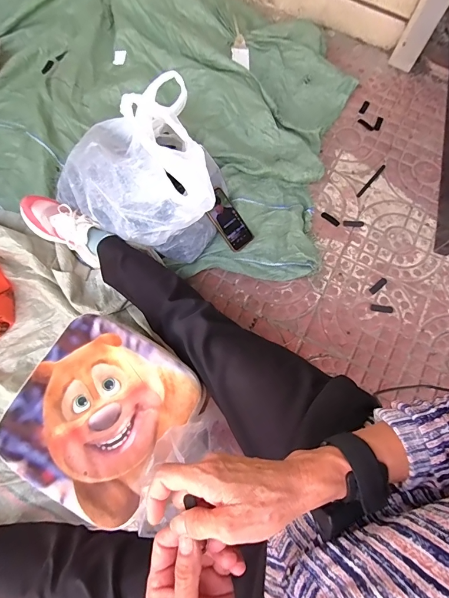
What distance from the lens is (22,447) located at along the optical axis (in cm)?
50.4

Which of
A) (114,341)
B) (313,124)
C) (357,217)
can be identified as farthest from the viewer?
(313,124)

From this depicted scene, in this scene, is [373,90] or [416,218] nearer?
[416,218]

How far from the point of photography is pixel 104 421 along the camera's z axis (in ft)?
1.711

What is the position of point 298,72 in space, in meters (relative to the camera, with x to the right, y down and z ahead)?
(0.231, -0.711, 1.033)

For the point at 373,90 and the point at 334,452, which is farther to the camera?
the point at 373,90

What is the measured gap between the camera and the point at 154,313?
2.124 feet

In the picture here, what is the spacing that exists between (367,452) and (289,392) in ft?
0.654

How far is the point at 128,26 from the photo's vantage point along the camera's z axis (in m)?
1.037

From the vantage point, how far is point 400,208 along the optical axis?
0.954 metres

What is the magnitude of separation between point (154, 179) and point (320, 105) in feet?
2.188

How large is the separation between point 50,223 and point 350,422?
2.392 feet

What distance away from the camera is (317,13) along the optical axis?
1136 millimetres

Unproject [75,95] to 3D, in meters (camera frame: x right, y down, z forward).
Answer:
(-0.456, -0.623, 1.007)

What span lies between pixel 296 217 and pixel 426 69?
754mm

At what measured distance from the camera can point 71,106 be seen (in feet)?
3.280

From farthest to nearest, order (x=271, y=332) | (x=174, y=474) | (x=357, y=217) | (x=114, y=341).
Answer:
(x=357, y=217)
(x=271, y=332)
(x=114, y=341)
(x=174, y=474)

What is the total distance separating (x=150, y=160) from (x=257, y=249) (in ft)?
1.125

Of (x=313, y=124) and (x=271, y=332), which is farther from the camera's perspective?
(x=313, y=124)

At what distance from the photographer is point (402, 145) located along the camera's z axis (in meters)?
1.018

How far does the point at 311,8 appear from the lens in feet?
3.708

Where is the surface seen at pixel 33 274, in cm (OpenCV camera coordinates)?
(-47.1, -6.0, 81.4)

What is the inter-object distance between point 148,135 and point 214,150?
0.888ft
